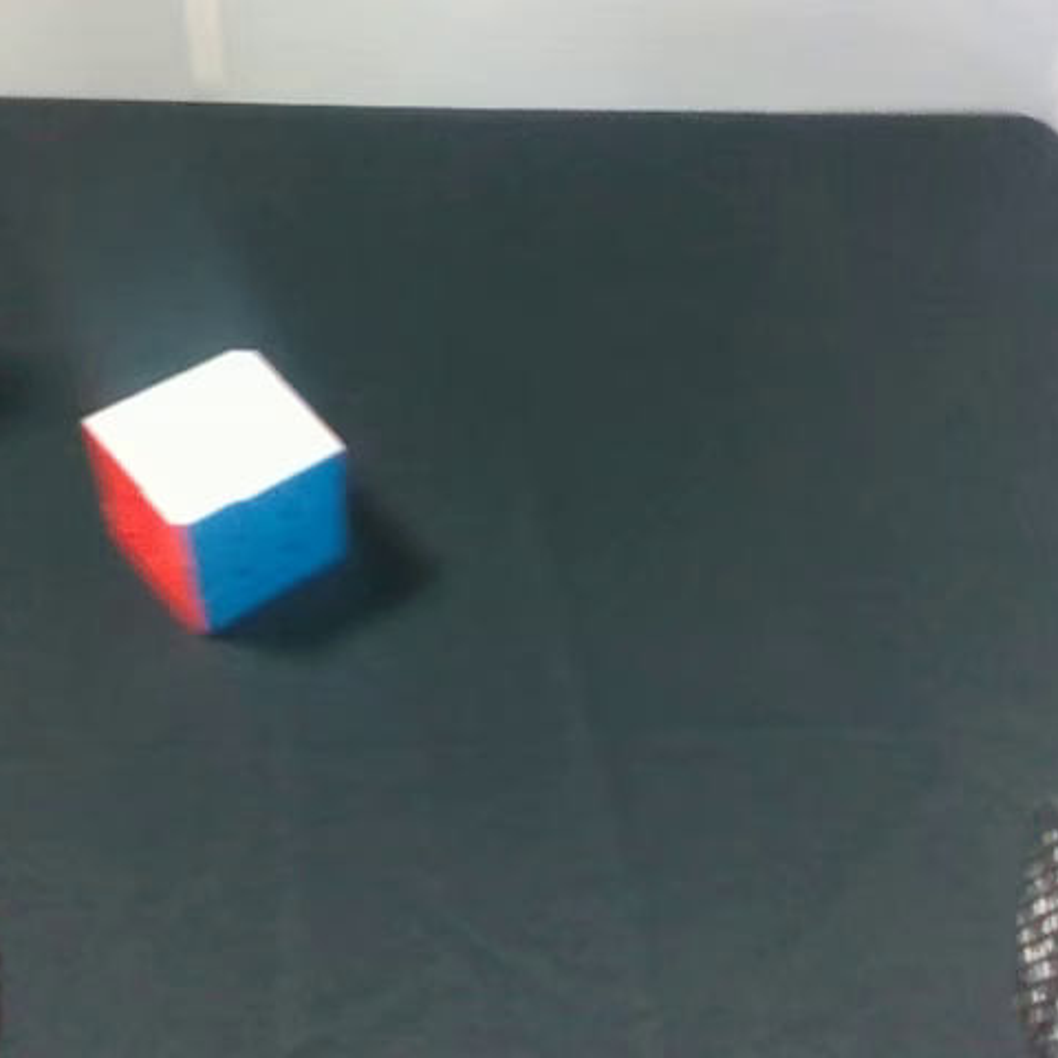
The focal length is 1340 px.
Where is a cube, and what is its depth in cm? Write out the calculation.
Location: (219, 472)
Edge pixels: (163, 382), (286, 589)
Size in pixels = √((286 - 163)² + (589 - 382)²) = 241 px
Real size ≈ 7.7 cm
Depth = focal length × real size / size in pixels = 1340 × 7.7 / 241 = 42.8 cm
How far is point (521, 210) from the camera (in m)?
0.584
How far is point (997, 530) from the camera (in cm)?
47.5
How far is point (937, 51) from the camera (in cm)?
63.3
